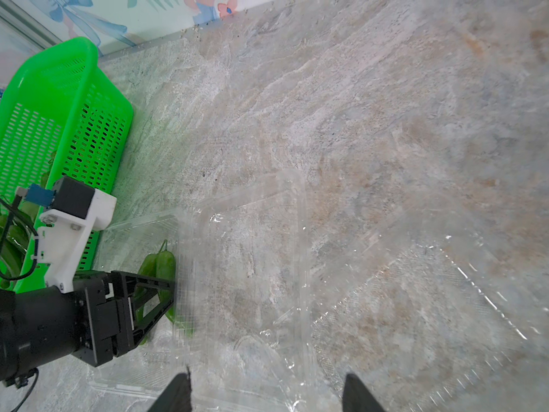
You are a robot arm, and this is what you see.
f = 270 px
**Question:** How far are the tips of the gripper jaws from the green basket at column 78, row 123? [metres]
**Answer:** Roughly 0.419 m.

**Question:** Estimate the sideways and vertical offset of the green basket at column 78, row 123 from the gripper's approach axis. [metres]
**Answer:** 0.264 m to the left; 0.055 m up.

